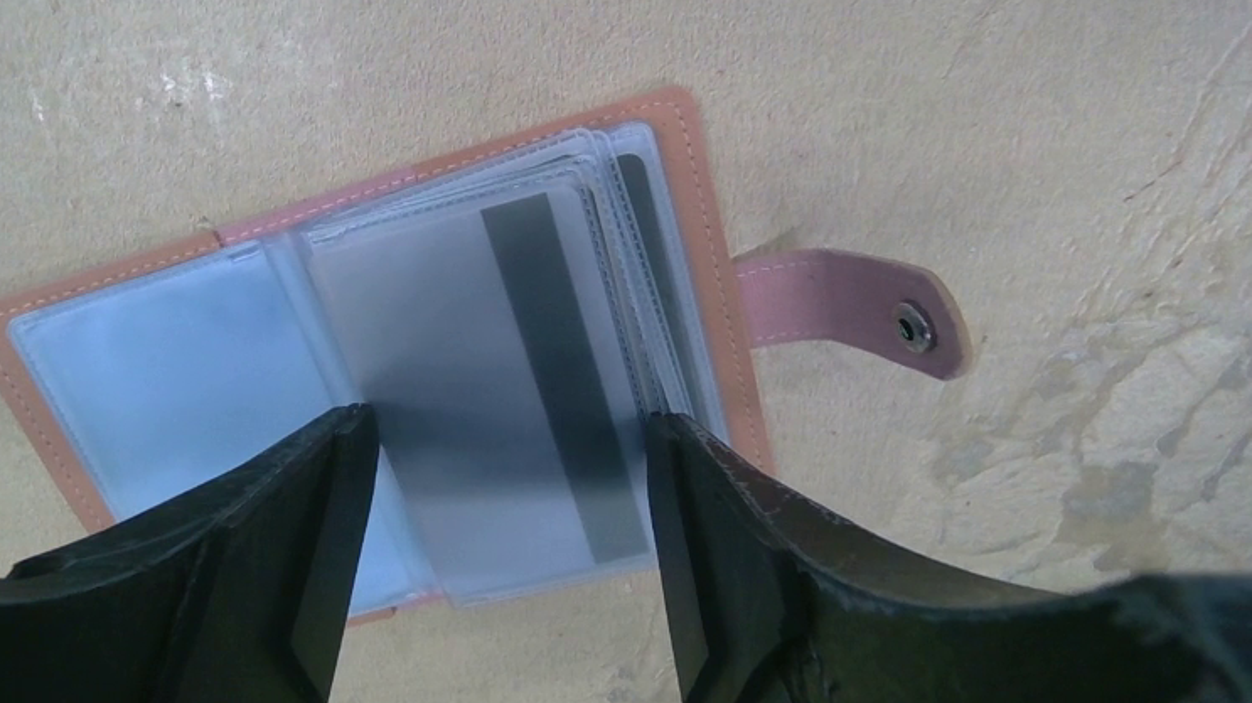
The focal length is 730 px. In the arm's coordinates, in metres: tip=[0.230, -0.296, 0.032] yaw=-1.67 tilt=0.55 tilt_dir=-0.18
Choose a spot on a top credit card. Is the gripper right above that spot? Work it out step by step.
Top credit card: pixel (497, 334)
Going straight down, the gripper lands at: (509, 417)
Gap right in the image: about -0.003 m
Gap up in the image: about 0.019 m
Image right, in the arm's axes = (cos(yaw), sin(yaw)) = (cos(-1.67), sin(-1.67)) = (-0.099, -0.995)
Image up, in the arm's axes = (-sin(yaw), cos(yaw)) = (0.995, -0.099)
Move = gap right * image right + gap up * image up = -0.003 * (-0.099, -0.995) + 0.019 * (0.995, -0.099) = (0.019, 0.001) m
New position = tip + move = (0.230, -0.296) + (0.019, 0.001) = (0.249, -0.295) m
Distance to move = sqrt(0.019^2 + 0.001^2) = 0.019 m
Lined up (within 0.02 m)? 0.019 < 0.02, so yes
